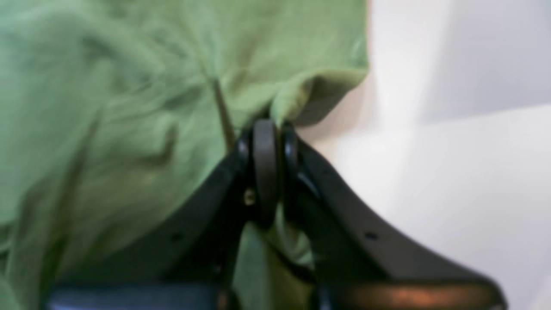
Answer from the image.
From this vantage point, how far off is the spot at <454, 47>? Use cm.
around 13.8 centimeters
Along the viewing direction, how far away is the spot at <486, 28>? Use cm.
around 13.9 centimeters
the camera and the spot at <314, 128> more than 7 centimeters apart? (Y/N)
Y
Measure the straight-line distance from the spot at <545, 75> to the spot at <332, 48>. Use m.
around 0.129 meters
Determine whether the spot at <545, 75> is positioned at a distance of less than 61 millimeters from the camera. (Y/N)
N
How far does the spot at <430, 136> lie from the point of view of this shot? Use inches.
around 5.3 inches
